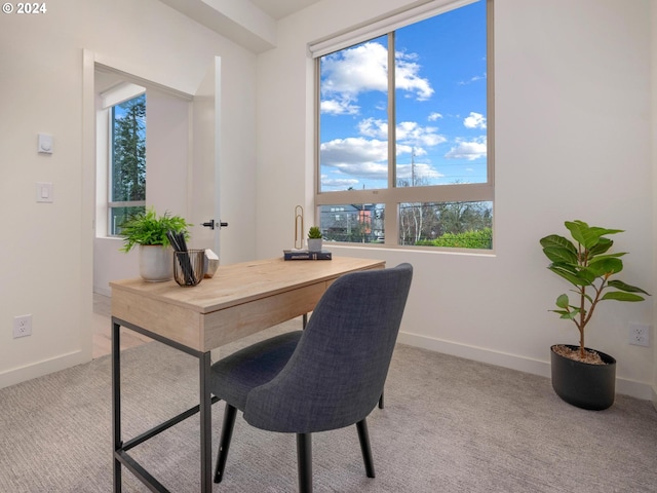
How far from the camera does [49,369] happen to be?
6.87 ft

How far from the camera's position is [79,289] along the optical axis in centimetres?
224

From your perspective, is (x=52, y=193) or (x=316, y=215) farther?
(x=316, y=215)

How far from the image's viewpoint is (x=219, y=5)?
2756 millimetres

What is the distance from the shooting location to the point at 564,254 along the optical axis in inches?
71.3

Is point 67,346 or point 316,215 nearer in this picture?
point 67,346

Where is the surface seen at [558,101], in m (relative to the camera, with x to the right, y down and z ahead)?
(1.43, -0.90, 2.05)

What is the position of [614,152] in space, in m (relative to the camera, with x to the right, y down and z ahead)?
(1.64, -0.54, 1.90)

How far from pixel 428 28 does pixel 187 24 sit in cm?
202

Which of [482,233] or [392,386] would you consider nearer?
[392,386]

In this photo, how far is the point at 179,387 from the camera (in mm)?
1935

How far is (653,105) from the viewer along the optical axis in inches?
70.4

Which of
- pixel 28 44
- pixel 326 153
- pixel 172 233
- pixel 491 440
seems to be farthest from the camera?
pixel 326 153

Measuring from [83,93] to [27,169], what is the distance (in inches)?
24.3

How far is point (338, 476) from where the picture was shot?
1273 mm

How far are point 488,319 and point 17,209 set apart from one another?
3060 mm

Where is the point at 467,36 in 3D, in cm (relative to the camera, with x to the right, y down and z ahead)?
(105, -159, 252)

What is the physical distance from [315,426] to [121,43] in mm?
2881

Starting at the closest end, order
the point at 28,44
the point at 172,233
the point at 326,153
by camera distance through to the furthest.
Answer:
the point at 172,233 < the point at 28,44 < the point at 326,153

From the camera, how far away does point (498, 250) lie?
2.28 meters

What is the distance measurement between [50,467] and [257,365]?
3.11 ft

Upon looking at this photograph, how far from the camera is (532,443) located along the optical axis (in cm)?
147

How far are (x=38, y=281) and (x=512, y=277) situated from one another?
3036mm
